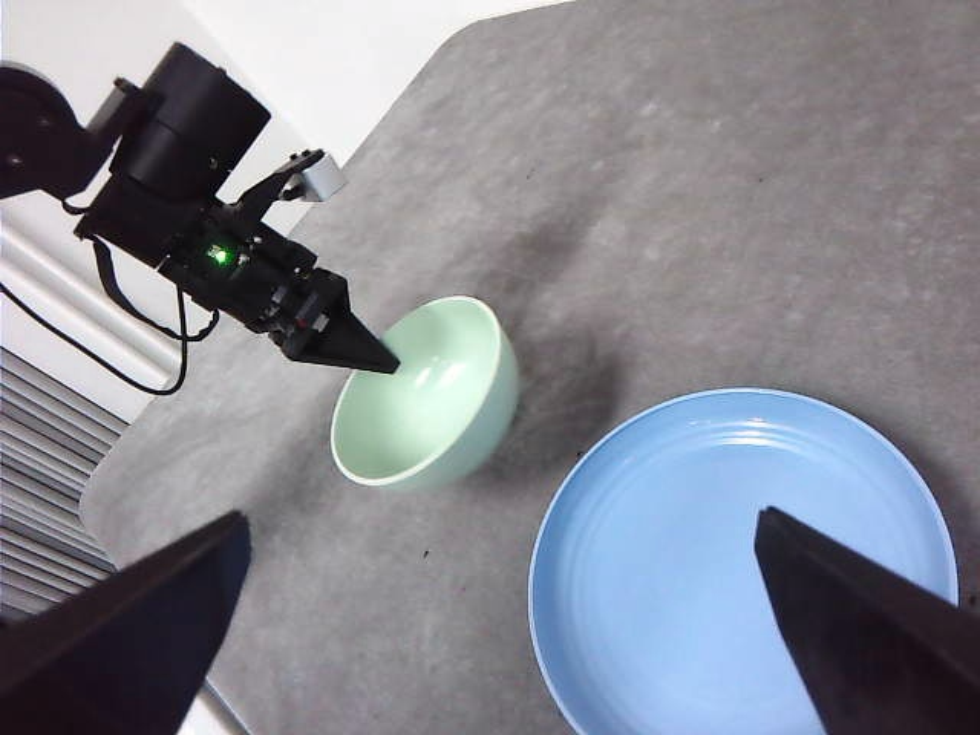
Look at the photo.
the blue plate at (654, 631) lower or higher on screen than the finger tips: lower
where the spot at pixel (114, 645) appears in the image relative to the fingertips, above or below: below
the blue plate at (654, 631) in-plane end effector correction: right 7.5 centimetres and down 17.6 centimetres
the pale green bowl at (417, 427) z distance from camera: 49.0 centimetres
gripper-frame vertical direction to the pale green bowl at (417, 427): down
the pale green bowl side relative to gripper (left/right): left
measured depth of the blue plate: 34.5 centimetres
